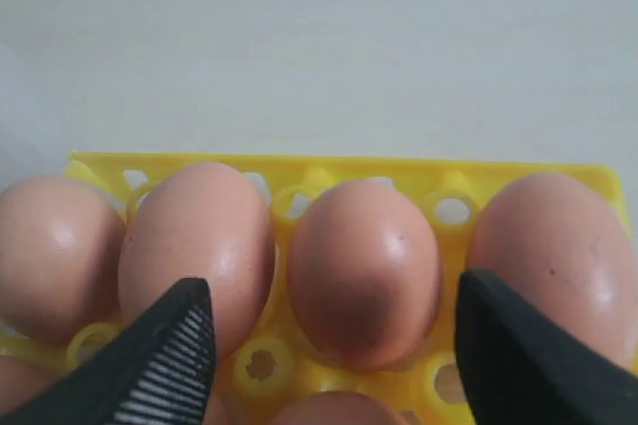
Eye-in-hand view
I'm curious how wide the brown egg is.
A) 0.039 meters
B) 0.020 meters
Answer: A
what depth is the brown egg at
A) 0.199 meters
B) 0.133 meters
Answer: B
